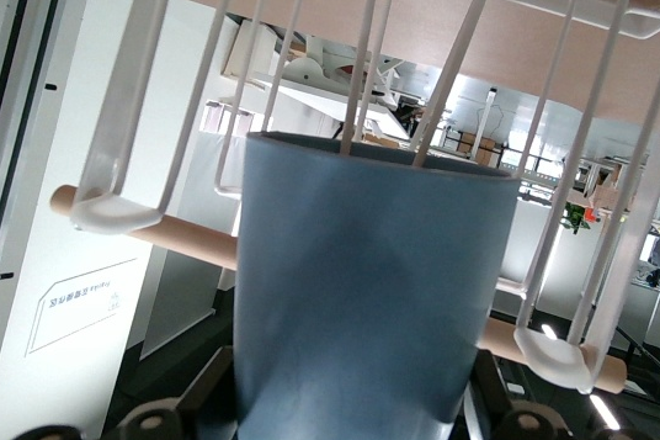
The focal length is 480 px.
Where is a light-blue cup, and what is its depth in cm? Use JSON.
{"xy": [372, 254], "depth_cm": 10.8}
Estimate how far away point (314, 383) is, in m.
0.116
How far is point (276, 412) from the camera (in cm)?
12.1
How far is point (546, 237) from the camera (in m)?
0.183
